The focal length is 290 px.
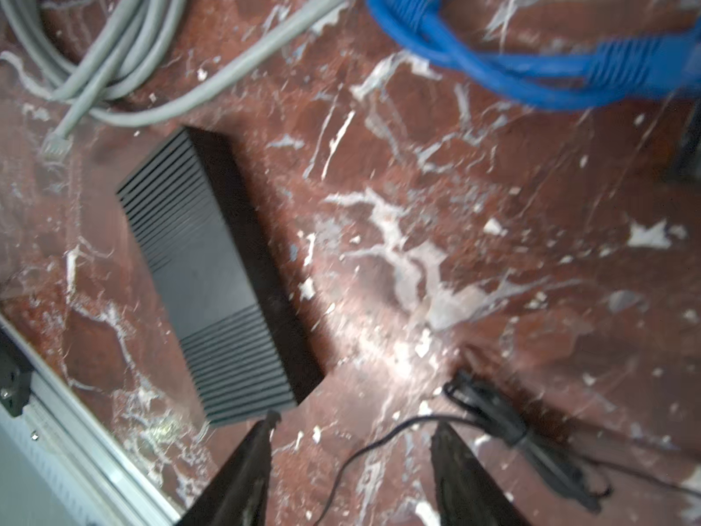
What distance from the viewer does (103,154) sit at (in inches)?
8.21

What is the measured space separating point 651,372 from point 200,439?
257 mm

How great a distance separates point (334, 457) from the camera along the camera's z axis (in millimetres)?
171

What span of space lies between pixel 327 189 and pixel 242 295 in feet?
0.210

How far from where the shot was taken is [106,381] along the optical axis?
0.815ft

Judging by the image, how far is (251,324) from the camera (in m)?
0.144

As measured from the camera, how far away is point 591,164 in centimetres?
10.9

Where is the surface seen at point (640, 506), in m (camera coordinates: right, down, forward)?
(0.116, 0.091, 0.118)

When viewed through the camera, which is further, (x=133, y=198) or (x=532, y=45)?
(x=133, y=198)

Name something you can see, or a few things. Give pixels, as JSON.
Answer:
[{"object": "thin black wire", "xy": [380, 441]}]

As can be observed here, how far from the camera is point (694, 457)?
0.110m

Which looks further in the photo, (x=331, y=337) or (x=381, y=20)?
(x=331, y=337)

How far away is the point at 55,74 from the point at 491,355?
11.94 inches

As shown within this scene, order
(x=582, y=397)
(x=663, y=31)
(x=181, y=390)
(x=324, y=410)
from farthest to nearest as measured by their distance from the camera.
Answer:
1. (x=181, y=390)
2. (x=324, y=410)
3. (x=582, y=397)
4. (x=663, y=31)

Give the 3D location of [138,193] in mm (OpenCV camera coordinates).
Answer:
(-115, -36, 161)

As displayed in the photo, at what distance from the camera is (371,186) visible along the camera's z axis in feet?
0.459

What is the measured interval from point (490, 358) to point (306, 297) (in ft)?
0.310

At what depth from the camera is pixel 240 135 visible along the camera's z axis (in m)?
0.163
